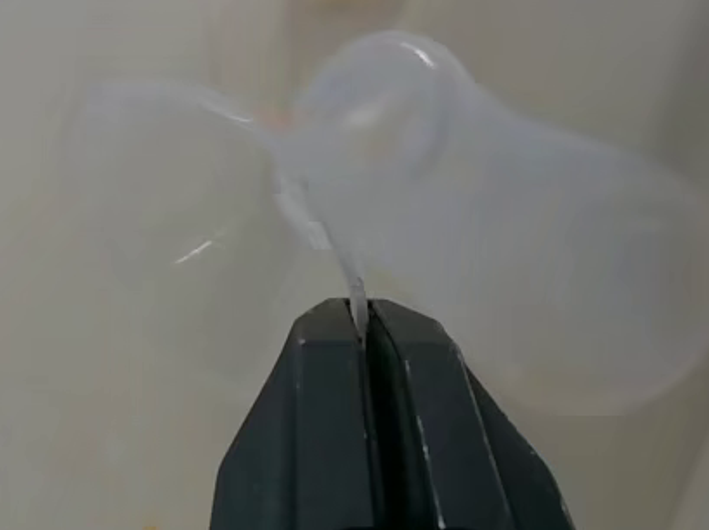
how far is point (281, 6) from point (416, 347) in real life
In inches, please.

roughly 10.5 in

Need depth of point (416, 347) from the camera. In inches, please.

roughly 2.9 in

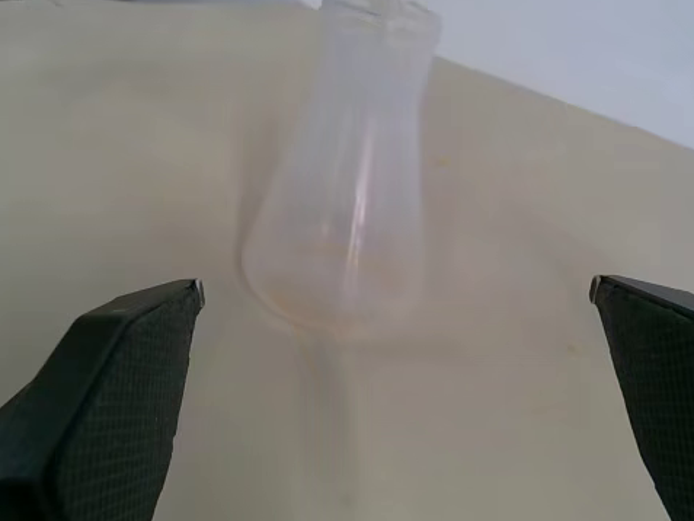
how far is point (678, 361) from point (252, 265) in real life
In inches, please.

roughly 8.8 in

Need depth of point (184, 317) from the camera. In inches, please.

roughly 3.7 in

